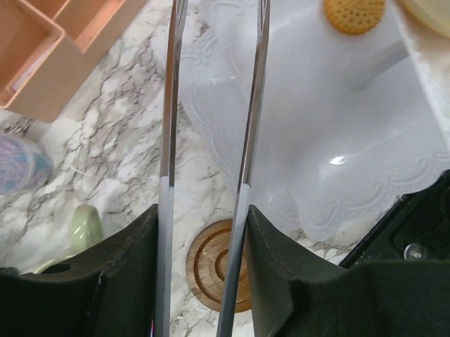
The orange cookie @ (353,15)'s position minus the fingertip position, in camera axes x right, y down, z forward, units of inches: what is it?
(4.2, -5.3, 3.0)
